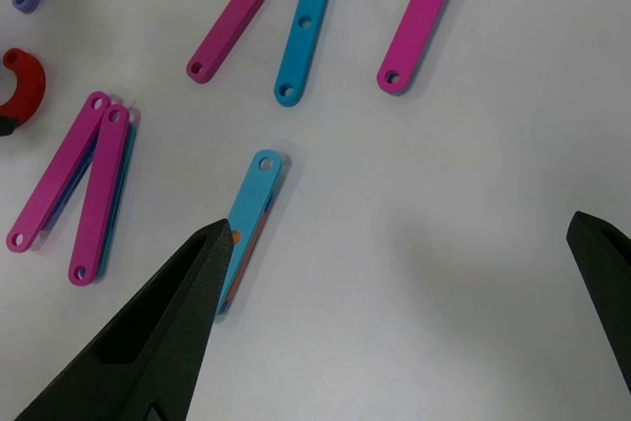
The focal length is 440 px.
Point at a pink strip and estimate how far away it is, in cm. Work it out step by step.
Position in the image: (62, 167)
Opposite edges: (14, 251), (106, 94)
Apparent span = √((106 - 14)² + (251 - 94)²) = 182 px
Physical span ≈ 12.8 cm
Depth = focal length × physical span / apparent span = 440 × 12.8 / 182 = 30.9 cm
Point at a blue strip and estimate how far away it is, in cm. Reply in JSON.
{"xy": [302, 42], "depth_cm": 29.2}
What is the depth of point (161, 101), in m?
0.317
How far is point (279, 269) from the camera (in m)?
0.276
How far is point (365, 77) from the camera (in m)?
0.287
